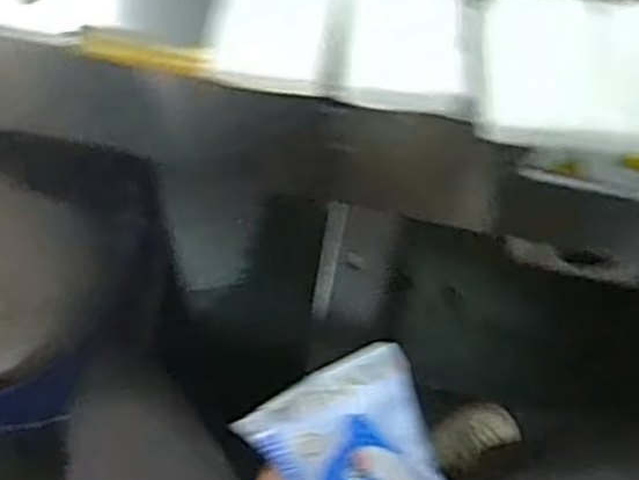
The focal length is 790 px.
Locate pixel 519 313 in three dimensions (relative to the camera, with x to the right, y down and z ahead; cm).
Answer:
(32.5, 12.9, 138.2)

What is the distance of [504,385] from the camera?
142.6cm

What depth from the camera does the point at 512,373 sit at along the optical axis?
141.4 cm

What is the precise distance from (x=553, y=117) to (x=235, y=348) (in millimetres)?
789

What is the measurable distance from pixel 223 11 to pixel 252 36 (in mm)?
27

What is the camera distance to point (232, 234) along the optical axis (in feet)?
4.440

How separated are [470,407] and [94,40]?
2.843 feet

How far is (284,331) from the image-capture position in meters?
1.240

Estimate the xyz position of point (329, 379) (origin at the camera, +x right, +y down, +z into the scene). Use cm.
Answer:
(0.3, 7.0, 39.2)

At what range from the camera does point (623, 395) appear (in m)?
1.306

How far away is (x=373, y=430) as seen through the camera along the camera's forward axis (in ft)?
1.266

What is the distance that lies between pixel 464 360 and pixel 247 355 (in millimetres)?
434

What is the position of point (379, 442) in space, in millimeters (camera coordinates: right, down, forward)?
(28, 100, 387)

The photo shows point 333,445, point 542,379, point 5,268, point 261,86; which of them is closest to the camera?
point 333,445

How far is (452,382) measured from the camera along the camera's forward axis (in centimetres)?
147.1

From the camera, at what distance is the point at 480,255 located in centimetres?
139.1

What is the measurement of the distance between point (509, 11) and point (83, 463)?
0.512 meters

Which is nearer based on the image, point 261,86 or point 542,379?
point 261,86

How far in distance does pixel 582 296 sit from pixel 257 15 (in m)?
0.935

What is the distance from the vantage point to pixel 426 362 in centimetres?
148.3

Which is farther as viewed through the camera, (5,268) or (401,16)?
(5,268)

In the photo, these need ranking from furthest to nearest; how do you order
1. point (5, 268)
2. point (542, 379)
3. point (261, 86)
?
point (542, 379)
point (5, 268)
point (261, 86)

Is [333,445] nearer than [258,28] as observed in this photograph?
Yes
